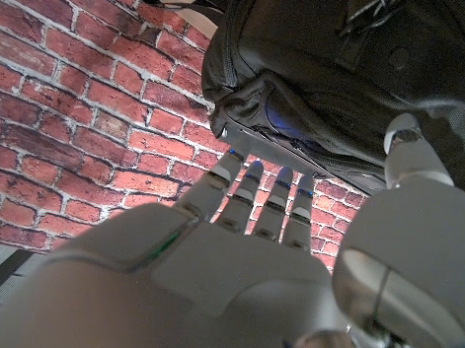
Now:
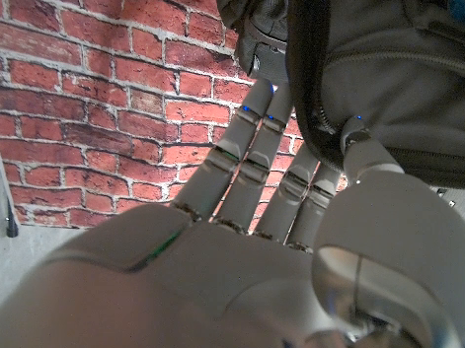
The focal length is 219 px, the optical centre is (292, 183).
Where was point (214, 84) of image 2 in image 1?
[185, 125]
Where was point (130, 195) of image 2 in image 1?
[61, 212]
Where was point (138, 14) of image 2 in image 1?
[128, 53]
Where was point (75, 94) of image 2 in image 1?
[33, 99]
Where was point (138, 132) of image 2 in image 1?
[93, 151]
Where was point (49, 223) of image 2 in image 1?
out of view
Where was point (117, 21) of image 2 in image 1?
[105, 51]
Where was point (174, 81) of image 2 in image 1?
[146, 114]
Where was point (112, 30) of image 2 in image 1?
[96, 56]
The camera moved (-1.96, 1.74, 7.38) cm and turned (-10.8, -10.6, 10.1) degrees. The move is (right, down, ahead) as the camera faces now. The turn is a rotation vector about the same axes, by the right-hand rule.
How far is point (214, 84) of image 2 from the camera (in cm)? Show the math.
In image 1: (185, 125)
Lens distortion: small, but non-square pixels can throw off triangulation
Depth by eye ≈ 66.5 cm
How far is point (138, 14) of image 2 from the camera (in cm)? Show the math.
In image 1: (128, 53)
Lens distortion: small, but non-square pixels can throw off triangulation
Depth by eye ≈ 55.7 cm
